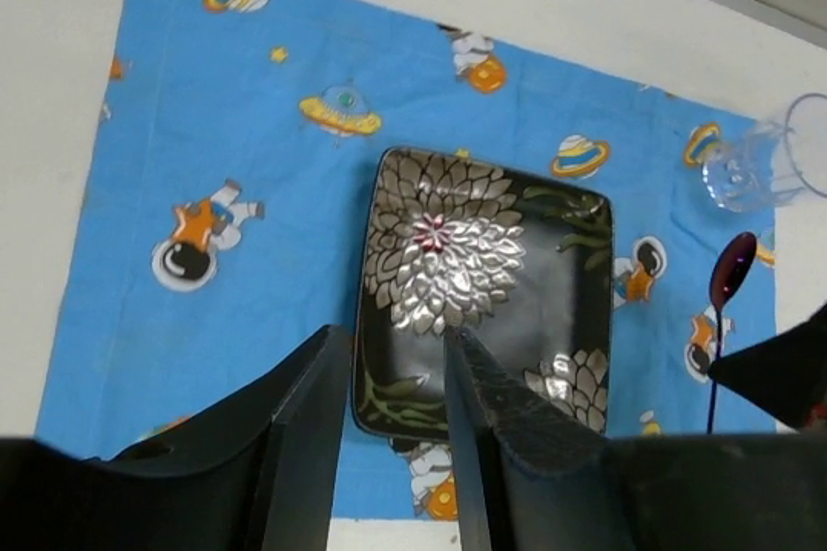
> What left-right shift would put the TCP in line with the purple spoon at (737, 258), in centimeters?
Looks like 22.8 centimeters right.
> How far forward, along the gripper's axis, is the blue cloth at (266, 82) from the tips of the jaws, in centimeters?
Close to 27.2 centimeters.
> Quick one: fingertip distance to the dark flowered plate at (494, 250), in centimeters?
29.6 centimeters from the fingertips.
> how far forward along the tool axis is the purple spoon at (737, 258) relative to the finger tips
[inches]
That'd be 7.2 inches.
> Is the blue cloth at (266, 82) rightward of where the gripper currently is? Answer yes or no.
no
